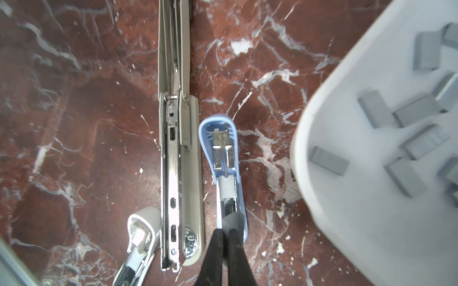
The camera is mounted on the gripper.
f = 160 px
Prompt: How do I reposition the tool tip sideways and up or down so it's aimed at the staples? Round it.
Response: right: 9 cm; up: 1 cm

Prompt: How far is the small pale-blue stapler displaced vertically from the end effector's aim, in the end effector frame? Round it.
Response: up: 4 cm

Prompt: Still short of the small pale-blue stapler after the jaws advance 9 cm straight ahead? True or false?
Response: false

